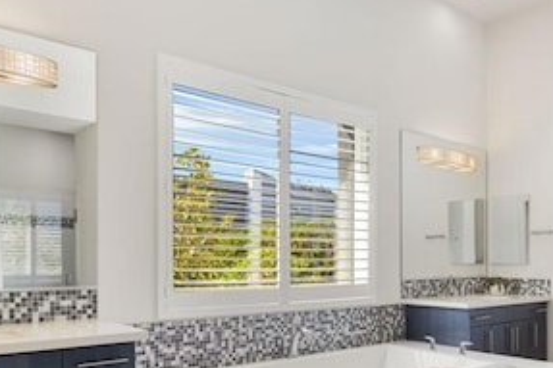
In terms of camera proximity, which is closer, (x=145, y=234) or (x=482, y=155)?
(x=145, y=234)

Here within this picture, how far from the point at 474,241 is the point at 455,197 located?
0.51 meters

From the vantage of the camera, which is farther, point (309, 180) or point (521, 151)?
point (521, 151)

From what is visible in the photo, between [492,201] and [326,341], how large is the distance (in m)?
2.48

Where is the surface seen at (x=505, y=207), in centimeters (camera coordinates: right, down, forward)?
(222, 23, 518)

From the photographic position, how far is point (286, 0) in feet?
13.1

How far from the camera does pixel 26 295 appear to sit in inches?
109

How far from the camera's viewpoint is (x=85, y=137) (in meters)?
3.11

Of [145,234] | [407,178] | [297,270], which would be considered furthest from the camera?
[407,178]

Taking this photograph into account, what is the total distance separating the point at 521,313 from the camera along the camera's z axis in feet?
14.8

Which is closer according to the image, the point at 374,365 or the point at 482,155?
the point at 374,365

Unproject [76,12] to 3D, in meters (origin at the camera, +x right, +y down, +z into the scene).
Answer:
(-1.03, -0.86, 3.11)

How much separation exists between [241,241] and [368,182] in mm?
1294

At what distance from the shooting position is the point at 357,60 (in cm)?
441

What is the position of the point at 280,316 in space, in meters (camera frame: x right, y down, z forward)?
(0.03, 0.91, 3.65)

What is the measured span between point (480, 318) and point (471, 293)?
95 centimetres

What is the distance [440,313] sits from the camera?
13.8 feet

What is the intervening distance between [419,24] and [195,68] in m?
2.37

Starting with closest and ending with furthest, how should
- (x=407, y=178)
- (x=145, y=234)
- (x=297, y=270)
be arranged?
(x=145, y=234)
(x=297, y=270)
(x=407, y=178)

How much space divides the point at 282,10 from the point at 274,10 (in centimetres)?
7

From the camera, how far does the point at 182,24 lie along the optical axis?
3.48 metres

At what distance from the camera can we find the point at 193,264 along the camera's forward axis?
3.29 meters

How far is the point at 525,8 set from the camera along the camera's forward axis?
17.4ft
